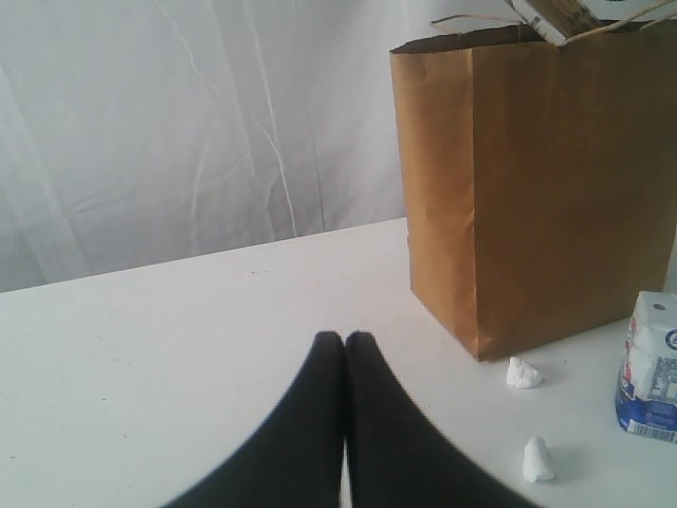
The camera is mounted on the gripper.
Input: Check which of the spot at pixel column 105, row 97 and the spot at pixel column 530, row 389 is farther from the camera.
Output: The spot at pixel column 105, row 97.
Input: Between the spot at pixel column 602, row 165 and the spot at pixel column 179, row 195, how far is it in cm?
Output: 57.5 centimetres.
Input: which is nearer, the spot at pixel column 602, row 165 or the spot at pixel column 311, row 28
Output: The spot at pixel column 602, row 165.
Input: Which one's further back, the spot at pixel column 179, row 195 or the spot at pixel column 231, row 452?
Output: The spot at pixel column 179, row 195.
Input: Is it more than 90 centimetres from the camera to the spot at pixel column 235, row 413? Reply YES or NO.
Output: NO.
